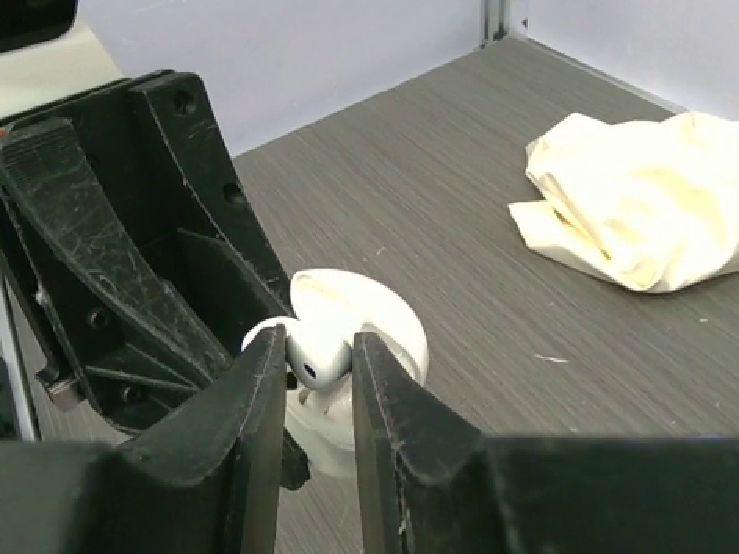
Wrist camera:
Q: Estimate the camera's range to the point at (x=365, y=226). (Unit: centimeters) Roughly is fine.
A: 61 centimetres
Q: Distance of the point at (x=18, y=457) relative to the point at (x=567, y=144)? (Unit: centimeters) Roughly is fine.
A: 62 centimetres
Q: What's the extra depth of the point at (x=346, y=99) beyond the point at (x=302, y=321)? (Unit: centimeters) Roughly is fine.
A: 67 centimetres
Q: Depth of the point at (x=470, y=404) from the viewer? (Unit: centimeters) Roughly is fine.
A: 46 centimetres
Q: How far does the camera sit from the point at (x=567, y=144)? (Unit: centimeters) Roughly is fine.
A: 60 centimetres
Q: Estimate depth: the point at (x=163, y=406). (Unit: centimeters) Roughly is fine.
A: 20 centimetres
Q: Depth to the point at (x=18, y=457), please. (Unit: centimeters) Roughly is fine.
A: 3 centimetres
